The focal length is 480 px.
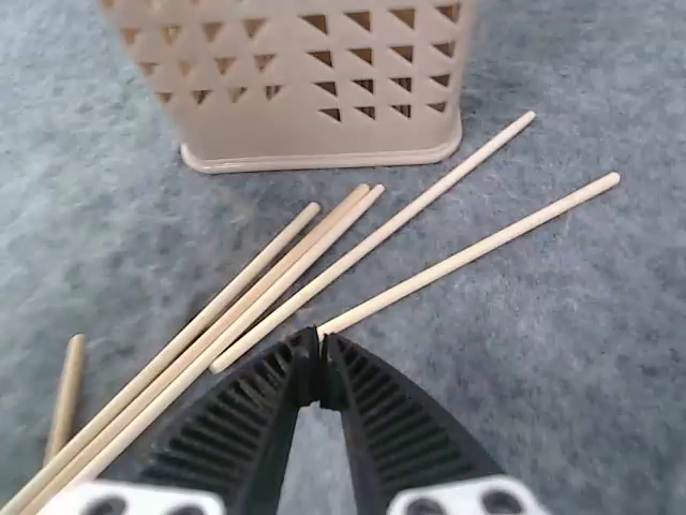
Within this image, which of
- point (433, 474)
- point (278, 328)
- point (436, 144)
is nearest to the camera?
point (433, 474)

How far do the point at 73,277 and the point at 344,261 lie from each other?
12.5cm

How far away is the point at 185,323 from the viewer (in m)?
0.209

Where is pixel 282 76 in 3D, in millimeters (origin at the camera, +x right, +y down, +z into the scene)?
(-30, -77, 204)

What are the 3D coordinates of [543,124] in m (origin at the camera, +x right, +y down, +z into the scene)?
(0.095, -0.067, 0.242)

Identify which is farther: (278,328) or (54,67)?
(54,67)

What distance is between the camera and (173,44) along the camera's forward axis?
0.194 m

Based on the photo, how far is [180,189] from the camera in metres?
0.241

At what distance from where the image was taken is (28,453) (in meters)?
0.188

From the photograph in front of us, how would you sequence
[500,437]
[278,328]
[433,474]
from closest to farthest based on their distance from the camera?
[433,474] < [500,437] < [278,328]

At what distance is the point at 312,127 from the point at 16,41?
8.87 inches

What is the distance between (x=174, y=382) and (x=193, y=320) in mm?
27

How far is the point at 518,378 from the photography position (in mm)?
187

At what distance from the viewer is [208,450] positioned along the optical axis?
0.087 meters

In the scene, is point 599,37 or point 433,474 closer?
point 433,474

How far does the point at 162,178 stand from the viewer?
245 millimetres

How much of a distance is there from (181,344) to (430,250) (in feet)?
0.374

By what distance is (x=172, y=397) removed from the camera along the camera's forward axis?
193 millimetres

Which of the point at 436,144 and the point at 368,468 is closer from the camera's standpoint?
the point at 368,468

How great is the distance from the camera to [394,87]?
209 millimetres

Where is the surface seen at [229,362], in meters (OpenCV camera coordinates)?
(-0.051, 0.042, 0.199)

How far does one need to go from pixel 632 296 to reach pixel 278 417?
16.3cm

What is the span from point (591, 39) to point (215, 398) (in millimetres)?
290
